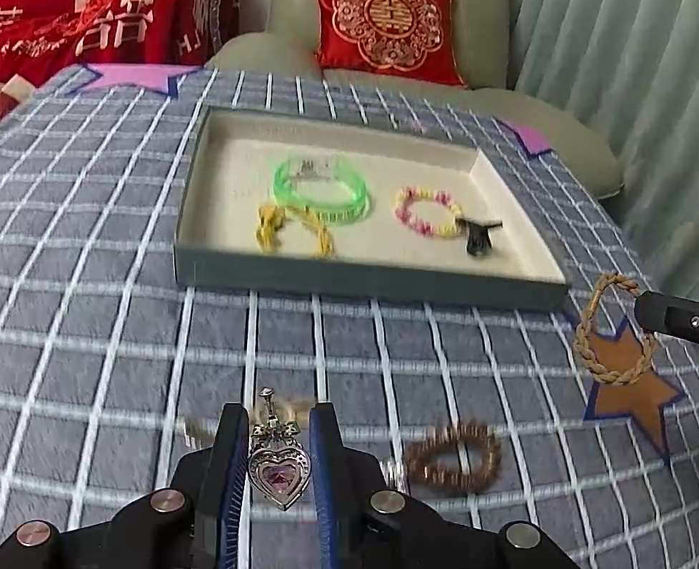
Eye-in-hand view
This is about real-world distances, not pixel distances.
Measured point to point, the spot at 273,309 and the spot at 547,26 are 143.7 centimetres apart.
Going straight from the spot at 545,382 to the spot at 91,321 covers 29.9 centimetres.
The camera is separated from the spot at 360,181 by 36.5 centimetres.
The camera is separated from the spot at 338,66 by 103.8 centimetres.
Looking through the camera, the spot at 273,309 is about 26.8 centimetres away.
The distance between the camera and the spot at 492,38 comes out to 121.8 centimetres.
